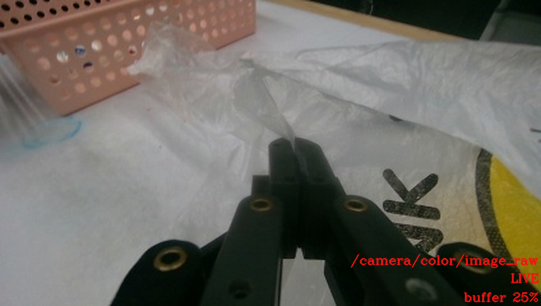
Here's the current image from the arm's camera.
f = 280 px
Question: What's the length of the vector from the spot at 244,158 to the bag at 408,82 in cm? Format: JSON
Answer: {"value_cm": 18.7}

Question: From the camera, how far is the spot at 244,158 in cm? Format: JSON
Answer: {"value_cm": 21.6}

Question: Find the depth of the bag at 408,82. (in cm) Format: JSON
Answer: {"value_cm": 27.7}

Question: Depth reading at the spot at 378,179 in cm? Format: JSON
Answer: {"value_cm": 19.3}

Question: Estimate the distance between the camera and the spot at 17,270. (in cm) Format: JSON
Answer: {"value_cm": 16.3}

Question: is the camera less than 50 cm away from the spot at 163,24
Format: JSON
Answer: {"value": true}

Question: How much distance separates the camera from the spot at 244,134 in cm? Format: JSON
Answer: {"value_cm": 23.3}

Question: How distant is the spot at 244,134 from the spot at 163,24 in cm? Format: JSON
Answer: {"value_cm": 15.6}

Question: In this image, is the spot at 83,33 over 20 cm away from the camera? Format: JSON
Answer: {"value": true}

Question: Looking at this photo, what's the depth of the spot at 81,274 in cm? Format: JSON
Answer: {"value_cm": 16.0}

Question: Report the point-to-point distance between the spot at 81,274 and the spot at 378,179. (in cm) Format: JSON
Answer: {"value_cm": 19.6}

